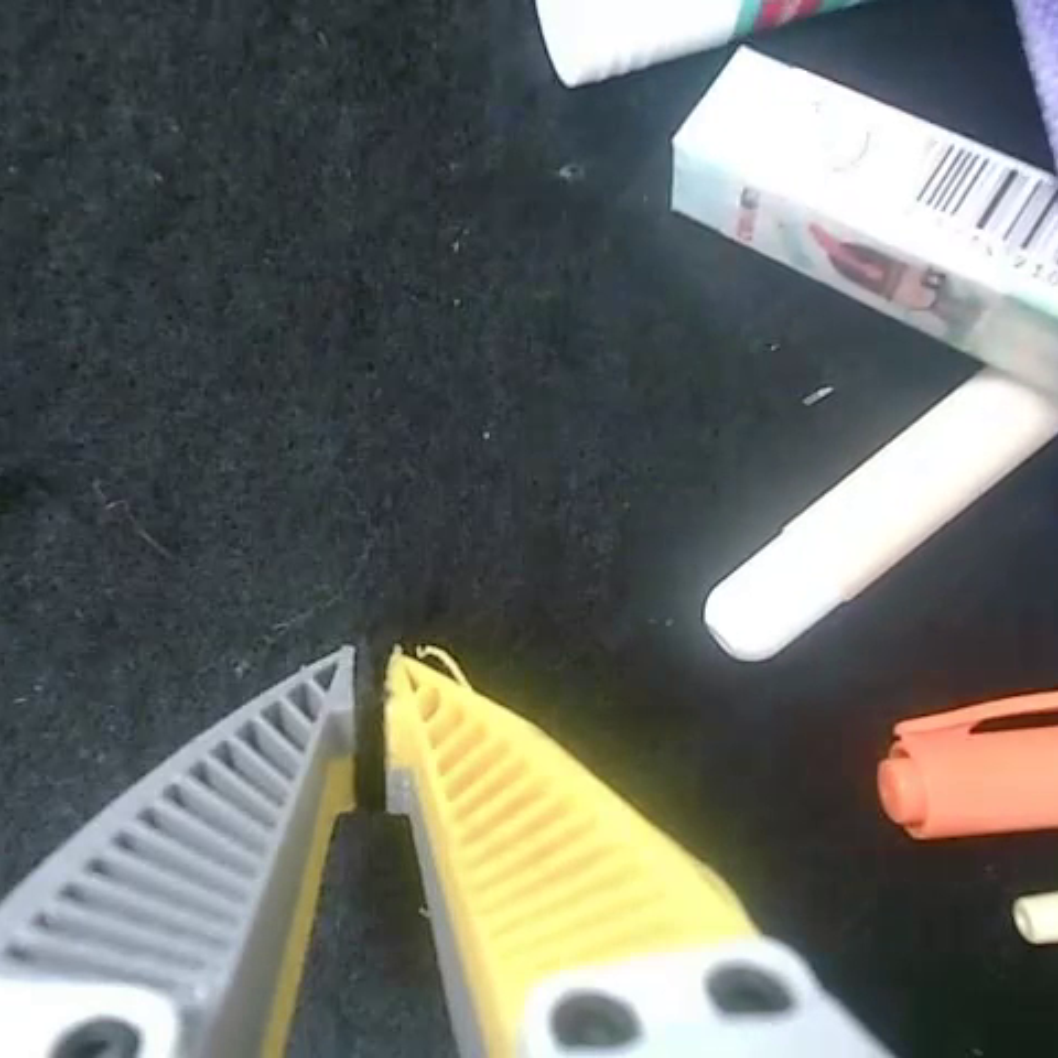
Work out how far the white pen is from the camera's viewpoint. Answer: That's 14.2cm.
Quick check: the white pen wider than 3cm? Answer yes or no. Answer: No.
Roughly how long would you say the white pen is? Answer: That's around 5.7cm.
